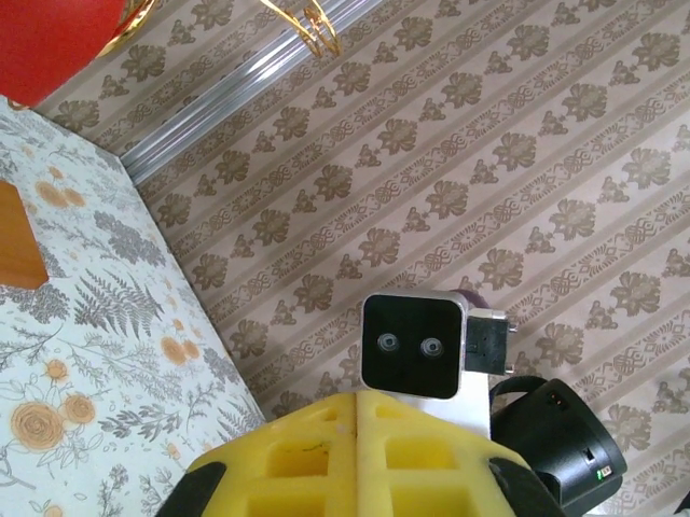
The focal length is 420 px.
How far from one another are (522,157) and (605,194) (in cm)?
13.7

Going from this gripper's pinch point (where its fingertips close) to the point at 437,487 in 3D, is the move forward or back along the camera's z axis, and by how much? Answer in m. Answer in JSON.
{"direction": "back", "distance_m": 0.035}

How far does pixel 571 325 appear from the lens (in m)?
0.628

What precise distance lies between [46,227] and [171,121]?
37.4cm

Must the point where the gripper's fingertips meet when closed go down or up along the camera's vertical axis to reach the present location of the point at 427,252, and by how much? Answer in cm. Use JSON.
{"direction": "up", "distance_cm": 4.5}

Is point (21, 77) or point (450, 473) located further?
point (21, 77)

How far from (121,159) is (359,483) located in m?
0.856

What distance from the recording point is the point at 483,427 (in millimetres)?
179

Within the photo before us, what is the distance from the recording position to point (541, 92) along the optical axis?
0.691 metres

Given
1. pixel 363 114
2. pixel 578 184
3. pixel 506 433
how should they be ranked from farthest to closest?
pixel 363 114 > pixel 578 184 > pixel 506 433

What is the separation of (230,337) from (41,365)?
381 millimetres

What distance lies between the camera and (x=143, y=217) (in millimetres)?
690

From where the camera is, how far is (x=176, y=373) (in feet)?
1.652

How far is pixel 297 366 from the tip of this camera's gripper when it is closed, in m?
0.620

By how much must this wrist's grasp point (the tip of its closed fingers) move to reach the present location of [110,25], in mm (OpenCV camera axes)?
(-143, -173, 153)

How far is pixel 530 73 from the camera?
698 millimetres

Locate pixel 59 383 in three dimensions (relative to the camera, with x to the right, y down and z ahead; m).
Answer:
(-0.242, 0.105, 0.349)

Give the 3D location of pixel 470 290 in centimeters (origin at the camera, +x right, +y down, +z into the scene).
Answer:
(19.3, 4.9, 66.4)

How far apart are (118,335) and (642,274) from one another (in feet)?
2.339

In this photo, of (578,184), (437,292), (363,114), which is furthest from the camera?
(363,114)

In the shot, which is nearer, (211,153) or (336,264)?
(336,264)

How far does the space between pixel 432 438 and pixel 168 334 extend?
53.5 cm

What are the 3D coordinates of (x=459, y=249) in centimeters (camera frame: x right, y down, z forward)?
(17.8, -1.6, 67.5)

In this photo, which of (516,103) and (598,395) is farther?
(516,103)

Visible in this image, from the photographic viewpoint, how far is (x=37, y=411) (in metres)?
0.316

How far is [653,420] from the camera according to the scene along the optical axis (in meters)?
0.590

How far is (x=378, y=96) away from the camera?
74.0cm
